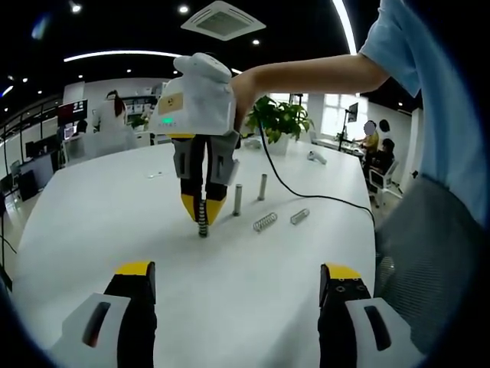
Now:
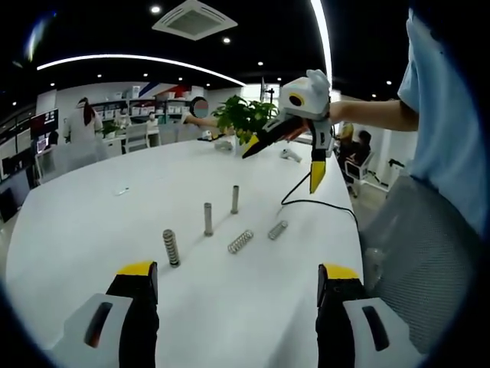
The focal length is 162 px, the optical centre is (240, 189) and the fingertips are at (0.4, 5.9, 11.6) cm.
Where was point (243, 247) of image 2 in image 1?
[267, 228]
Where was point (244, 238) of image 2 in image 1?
[269, 219]
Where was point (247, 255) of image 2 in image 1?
[271, 234]
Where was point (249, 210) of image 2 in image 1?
[274, 198]
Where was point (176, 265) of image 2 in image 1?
[205, 236]
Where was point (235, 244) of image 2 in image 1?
[260, 223]
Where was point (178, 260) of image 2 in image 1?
[207, 231]
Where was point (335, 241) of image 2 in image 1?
[352, 234]
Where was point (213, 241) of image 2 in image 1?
[240, 220]
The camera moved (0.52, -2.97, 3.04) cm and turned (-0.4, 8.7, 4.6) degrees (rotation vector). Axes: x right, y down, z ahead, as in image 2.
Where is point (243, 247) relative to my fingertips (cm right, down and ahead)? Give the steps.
Same point in image 1: (267, 228)
Lens distortion: too large to triangulate
Depth ≈ 24.0 cm
Right of the camera ≈ 0.6 cm
Down from the camera ≈ 9.0 cm
Offset = (right, down, depth) - fingertips = (0.6, 9.0, 24.0) - (0.4, 5.9, 11.6) = (0.2, 3.1, 12.4) cm
Between the fingers? no
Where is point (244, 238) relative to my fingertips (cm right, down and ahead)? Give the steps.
Same point in image 1: (269, 219)
Lens distortion: small
Without the rotation = (269, 219) rotated by (0.4, -8.7, -4.6) degrees = (246, 216)
Disparity in y = 216 - 238 = -22 px
Pixels from centre = 216 - 189 = 27 px
Depth = (focal length × move down - pixels from centre × move ahead) / disparity = (162 × (-2.97) - 27 × 3.04) / (-22) = (-481.14 - 82.08) / (-22) = -563.22 / (-22) = 25.6 cm
Right of the camera ≈ 0.7 cm
Down from the camera ≈ 7.9 cm
Offset = (right, down, depth) - fingertips = (0.7, 7.9, 25.6) - (0.4, 5.9, 11.6) = (0.3, 2.0, 14.0) cm
Between the fingers? no
